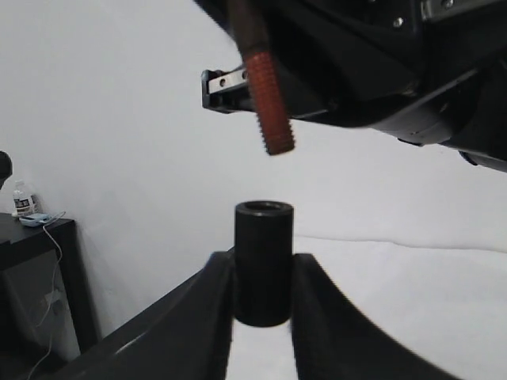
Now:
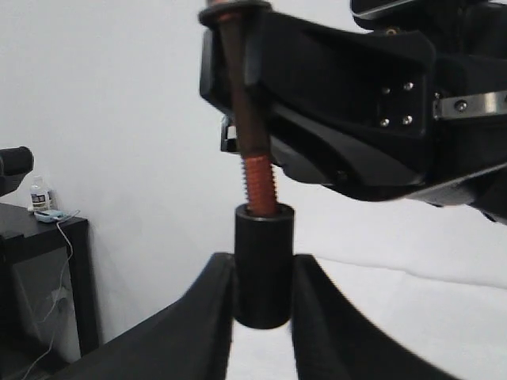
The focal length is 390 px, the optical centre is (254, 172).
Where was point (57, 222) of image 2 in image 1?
[43, 225]
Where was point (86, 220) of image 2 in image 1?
[73, 221]
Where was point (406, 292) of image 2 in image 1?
[393, 263]
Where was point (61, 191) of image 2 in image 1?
[45, 194]
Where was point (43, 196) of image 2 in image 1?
[26, 201]
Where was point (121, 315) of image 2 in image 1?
[118, 311]
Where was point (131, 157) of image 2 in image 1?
[112, 154]
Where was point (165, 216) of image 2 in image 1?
[152, 210]
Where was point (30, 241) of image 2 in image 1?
[17, 247]
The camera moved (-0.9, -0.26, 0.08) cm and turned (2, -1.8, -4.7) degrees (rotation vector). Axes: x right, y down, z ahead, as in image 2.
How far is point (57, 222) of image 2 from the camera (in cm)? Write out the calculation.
Match in image 1: (43, 225)
Lens distortion: small
Without the rotation = (43, 225) rotated by (-2, 1.8, 4.7) degrees = (54, 221)
Disparity in x = 54 - 57 = -3 px, too small to triangulate
Depth ≈ 136.6 cm
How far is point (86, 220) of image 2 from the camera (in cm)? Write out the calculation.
Match in image 1: (73, 221)
Lens distortion: small
Without the rotation = (73, 221) rotated by (-2, 1.8, 4.7) degrees = (83, 220)
Disparity in x = 83 - 86 = -3 px, too small to triangulate
Depth ≈ 138.9 cm
